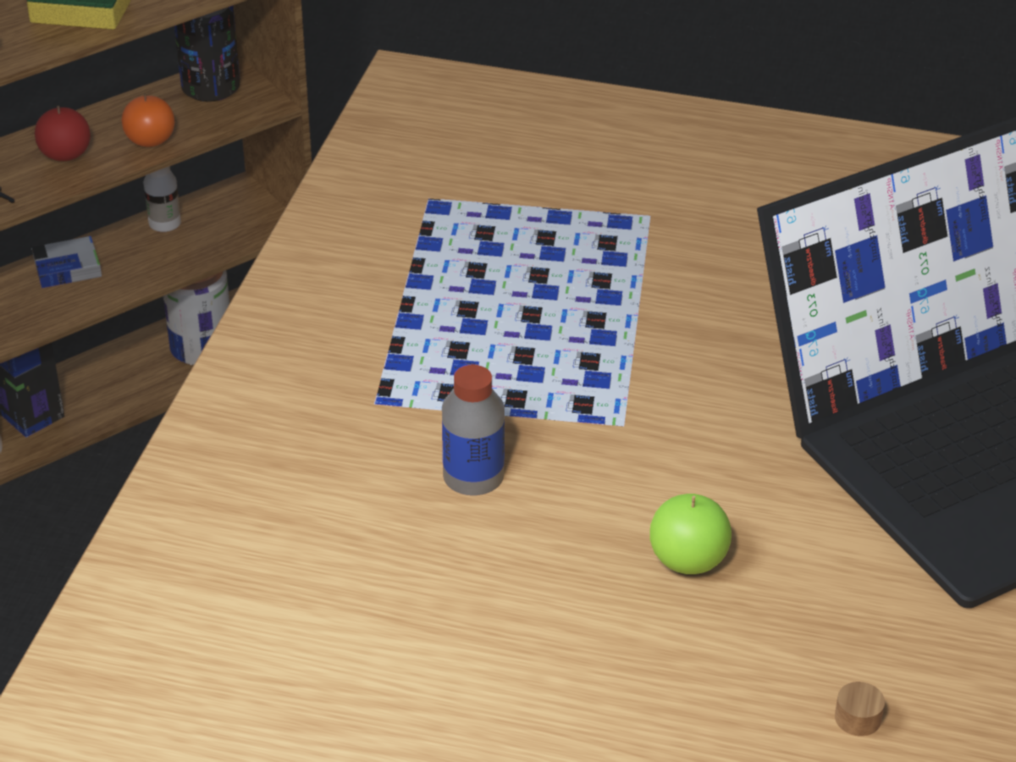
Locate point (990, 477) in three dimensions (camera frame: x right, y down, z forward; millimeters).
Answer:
(386, 77, 1693)

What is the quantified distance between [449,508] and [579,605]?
0.146 m

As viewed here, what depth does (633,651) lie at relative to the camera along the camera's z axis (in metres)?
1.565

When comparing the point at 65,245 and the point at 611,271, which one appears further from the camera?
the point at 65,245

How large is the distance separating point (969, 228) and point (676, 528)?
1.283 ft

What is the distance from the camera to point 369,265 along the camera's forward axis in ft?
6.292

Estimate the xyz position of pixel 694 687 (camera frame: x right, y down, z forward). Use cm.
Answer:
(13.6, 22.3, 153.9)

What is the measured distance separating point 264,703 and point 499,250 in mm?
567

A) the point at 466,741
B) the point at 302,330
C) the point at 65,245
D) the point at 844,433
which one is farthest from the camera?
the point at 65,245

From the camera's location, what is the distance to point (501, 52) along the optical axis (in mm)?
3567

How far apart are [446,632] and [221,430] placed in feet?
0.966

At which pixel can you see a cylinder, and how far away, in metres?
(859, 709), 1.498 metres

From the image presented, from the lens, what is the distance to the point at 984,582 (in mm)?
1604

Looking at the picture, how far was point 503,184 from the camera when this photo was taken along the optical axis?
2.014 m

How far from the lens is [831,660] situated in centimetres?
155.9

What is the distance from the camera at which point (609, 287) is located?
1.895 metres

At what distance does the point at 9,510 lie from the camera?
8.926 feet
